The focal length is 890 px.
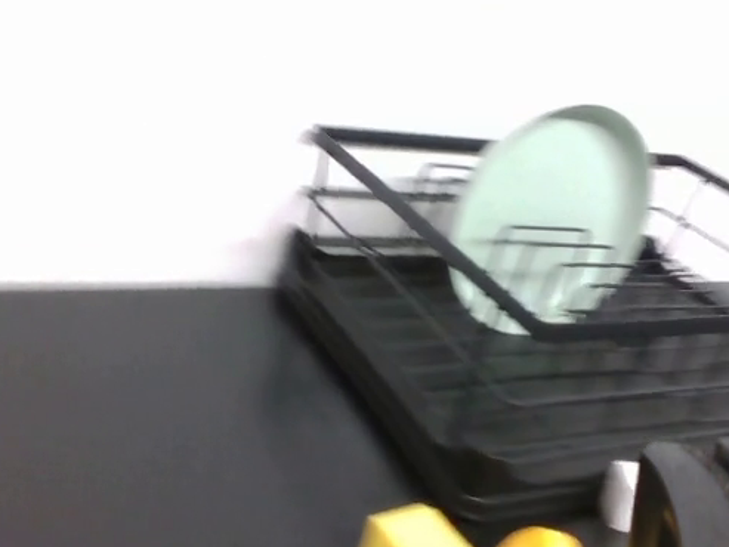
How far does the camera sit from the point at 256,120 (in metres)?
0.676

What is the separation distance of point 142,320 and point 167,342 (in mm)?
34

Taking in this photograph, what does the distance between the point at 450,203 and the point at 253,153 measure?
0.195 meters

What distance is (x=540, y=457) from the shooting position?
0.569m

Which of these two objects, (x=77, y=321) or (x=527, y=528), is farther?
(x=77, y=321)

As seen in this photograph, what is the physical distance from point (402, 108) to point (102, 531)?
1.385ft

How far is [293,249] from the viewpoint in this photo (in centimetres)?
73.7

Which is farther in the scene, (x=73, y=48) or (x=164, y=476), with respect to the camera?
(x=73, y=48)

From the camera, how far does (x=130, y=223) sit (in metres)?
0.667

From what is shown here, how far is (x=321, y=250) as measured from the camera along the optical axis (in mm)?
755

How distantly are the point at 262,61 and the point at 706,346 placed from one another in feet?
1.497

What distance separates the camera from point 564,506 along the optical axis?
1.815 ft

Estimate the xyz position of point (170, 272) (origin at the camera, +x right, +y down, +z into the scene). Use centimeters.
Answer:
(-15.2, -0.1, 70.2)

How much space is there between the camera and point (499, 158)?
0.710 meters

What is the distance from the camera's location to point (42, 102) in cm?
59.9

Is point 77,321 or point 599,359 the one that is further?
point 599,359

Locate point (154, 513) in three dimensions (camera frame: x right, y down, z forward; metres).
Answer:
(-0.111, 0.127, 0.471)
